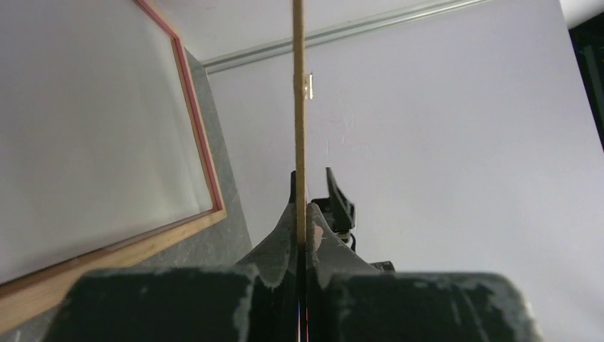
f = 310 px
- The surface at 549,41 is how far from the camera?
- around 782 mm
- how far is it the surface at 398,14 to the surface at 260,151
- around 492 mm
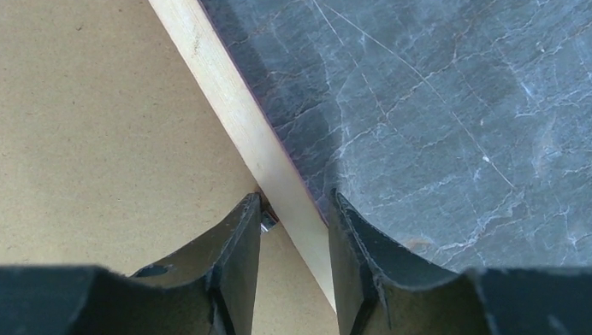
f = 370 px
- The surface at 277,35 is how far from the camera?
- around 153 mm
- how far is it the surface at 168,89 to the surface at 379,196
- around 101 mm
